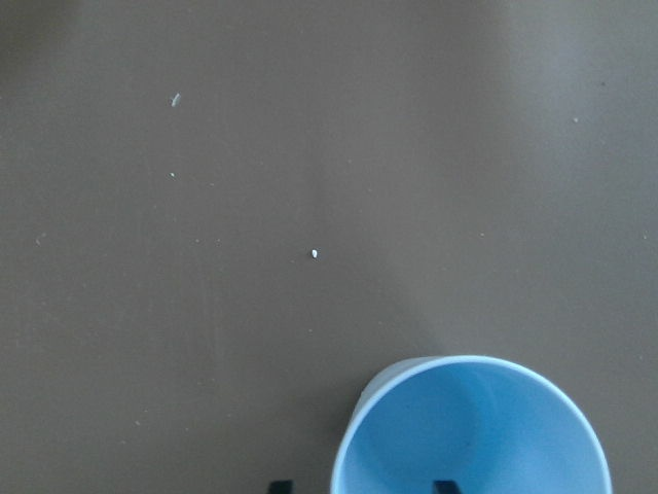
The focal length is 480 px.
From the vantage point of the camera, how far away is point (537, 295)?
0.223m

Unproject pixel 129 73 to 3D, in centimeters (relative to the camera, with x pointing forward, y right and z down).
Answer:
(23.4, -9.8, -8.6)

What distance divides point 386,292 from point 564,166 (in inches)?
4.18

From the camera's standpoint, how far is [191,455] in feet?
0.701

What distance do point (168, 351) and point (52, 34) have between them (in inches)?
6.57

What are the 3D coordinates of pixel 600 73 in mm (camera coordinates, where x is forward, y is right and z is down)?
(236, 134, -87)

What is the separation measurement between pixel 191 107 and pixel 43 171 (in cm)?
7.7

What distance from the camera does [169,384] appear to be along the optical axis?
217 mm

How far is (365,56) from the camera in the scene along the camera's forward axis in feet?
0.773

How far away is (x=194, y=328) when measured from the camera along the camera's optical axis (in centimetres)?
22.0

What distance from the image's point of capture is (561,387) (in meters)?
0.219

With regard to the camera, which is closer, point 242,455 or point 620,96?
point 242,455

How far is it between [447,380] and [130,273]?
15.5 centimetres

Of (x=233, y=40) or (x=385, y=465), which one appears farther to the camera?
(x=233, y=40)

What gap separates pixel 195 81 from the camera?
234 millimetres

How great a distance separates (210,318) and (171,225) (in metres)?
0.047

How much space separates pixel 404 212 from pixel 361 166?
0.030 metres

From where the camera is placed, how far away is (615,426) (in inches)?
8.54

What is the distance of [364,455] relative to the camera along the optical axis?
8.42 inches

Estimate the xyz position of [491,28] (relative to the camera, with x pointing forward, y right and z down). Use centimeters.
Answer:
(23.8, 8.1, -11.0)

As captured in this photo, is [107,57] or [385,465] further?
[107,57]
